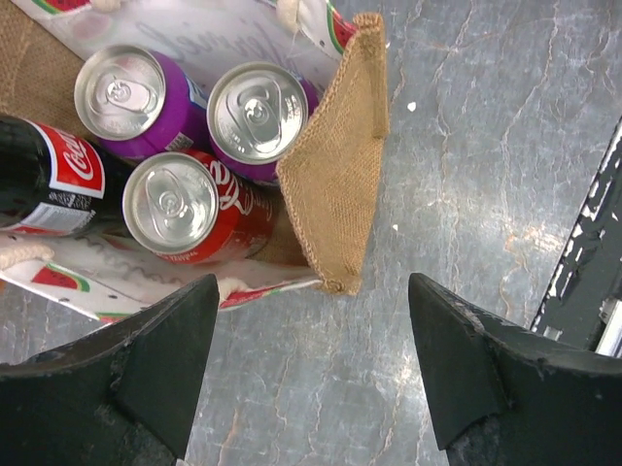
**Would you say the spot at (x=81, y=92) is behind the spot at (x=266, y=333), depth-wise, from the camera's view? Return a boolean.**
False

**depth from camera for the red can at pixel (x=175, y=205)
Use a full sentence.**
From the look of it, the red can at pixel (x=175, y=205) is 19.8 cm from the camera.

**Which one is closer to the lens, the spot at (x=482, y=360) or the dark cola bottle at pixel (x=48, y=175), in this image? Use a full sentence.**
Weighing the spot at (x=482, y=360) against the dark cola bottle at pixel (x=48, y=175) for camera distance, the nearer is the spot at (x=482, y=360).

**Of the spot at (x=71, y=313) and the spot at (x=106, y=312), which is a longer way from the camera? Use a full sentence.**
Seen from the camera, of the spot at (x=71, y=313) and the spot at (x=106, y=312) the further one is the spot at (x=71, y=313).

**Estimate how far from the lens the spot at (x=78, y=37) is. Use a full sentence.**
Looking through the camera, the spot at (x=78, y=37) is about 21.7 cm away.

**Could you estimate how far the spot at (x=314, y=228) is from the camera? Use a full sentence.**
The spot at (x=314, y=228) appears at a camera distance of 16.0 cm.

